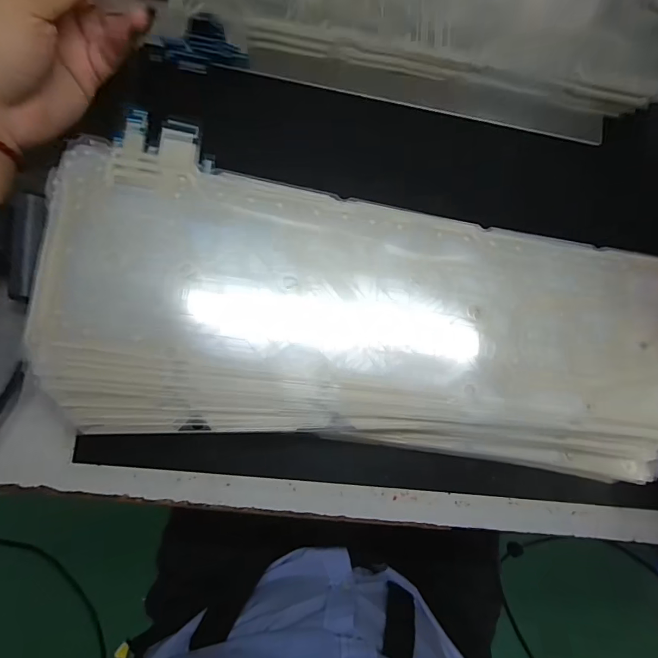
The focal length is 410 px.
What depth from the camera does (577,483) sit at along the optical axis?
0.29m

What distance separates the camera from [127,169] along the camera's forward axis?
290mm

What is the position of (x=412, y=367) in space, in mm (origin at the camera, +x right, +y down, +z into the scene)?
(56, 26, 266)

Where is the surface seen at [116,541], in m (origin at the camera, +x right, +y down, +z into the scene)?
(-0.232, 0.238, 0.464)

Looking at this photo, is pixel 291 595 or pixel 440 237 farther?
pixel 291 595

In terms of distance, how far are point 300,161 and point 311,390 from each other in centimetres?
45.1

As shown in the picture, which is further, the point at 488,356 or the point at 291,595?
the point at 291,595

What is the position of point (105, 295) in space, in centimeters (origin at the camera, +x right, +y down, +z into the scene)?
(-13.1, -1.8, 26.8)

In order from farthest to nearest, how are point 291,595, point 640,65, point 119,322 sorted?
point 291,595, point 640,65, point 119,322

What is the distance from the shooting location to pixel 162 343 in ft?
0.87

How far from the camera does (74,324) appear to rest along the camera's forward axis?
0.869 ft

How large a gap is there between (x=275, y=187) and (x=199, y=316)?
0.324 ft

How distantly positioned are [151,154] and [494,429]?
0.29m

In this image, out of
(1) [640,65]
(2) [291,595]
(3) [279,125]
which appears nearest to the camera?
(1) [640,65]

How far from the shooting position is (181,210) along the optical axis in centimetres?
28.3

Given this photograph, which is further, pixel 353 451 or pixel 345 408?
pixel 353 451

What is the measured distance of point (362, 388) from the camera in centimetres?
26.4

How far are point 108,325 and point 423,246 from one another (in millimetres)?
203

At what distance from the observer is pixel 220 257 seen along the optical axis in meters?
0.28

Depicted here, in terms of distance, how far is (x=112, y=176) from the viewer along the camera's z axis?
0.942 ft

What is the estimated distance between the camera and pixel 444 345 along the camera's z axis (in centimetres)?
26.9

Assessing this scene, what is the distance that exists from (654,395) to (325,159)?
0.52 metres

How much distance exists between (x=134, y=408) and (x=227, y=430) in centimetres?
5.8
